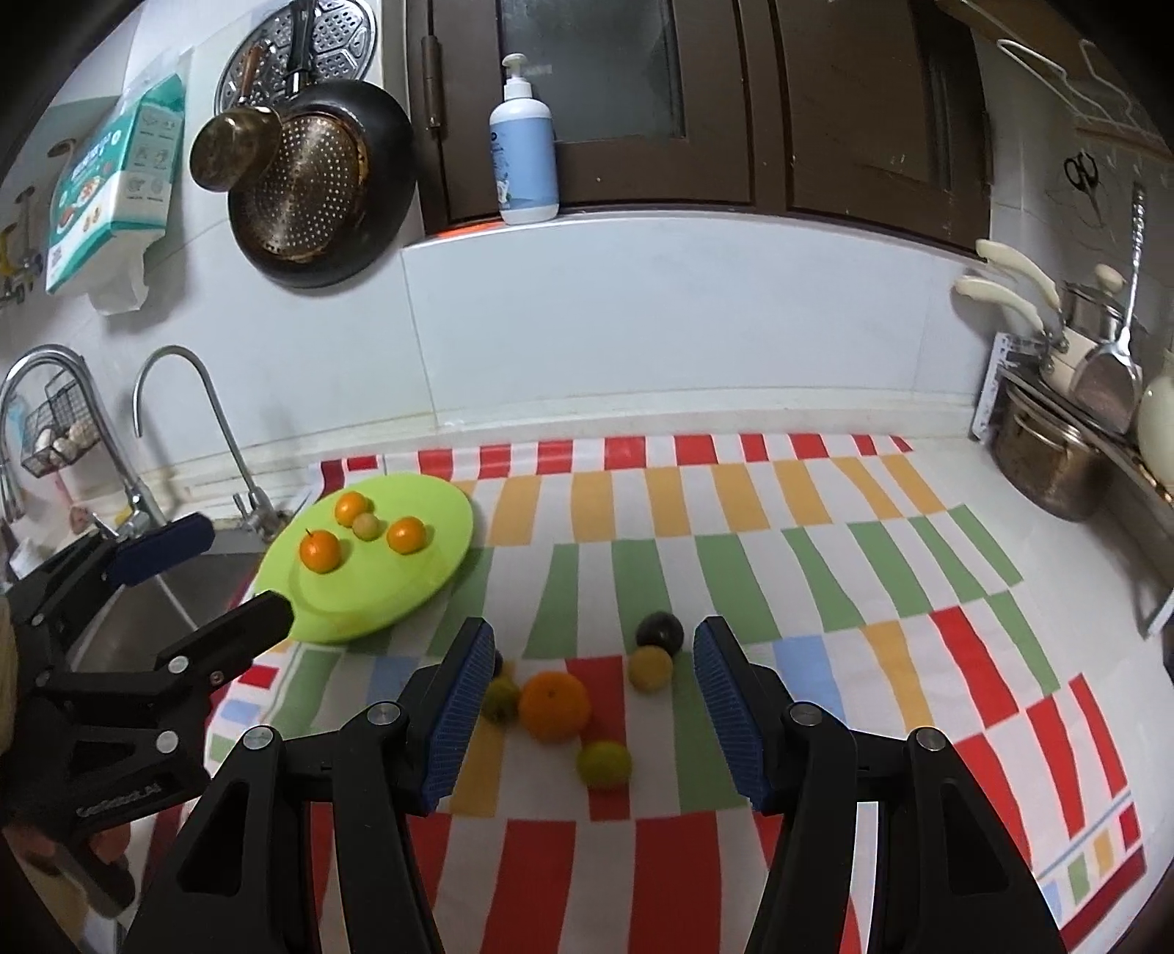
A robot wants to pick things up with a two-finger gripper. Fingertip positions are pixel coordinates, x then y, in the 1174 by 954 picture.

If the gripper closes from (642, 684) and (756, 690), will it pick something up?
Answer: No

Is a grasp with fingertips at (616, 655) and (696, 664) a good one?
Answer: Yes

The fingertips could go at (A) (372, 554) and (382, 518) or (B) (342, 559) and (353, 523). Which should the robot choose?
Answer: A

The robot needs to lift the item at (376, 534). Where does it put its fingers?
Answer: [[350, 536], [389, 539]]

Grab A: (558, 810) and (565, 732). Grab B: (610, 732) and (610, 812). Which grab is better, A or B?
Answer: B

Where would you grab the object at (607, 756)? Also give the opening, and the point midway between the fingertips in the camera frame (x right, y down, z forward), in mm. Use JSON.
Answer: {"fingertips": [[559, 777], [650, 763]], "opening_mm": 50, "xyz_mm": [6, 144, 214]}

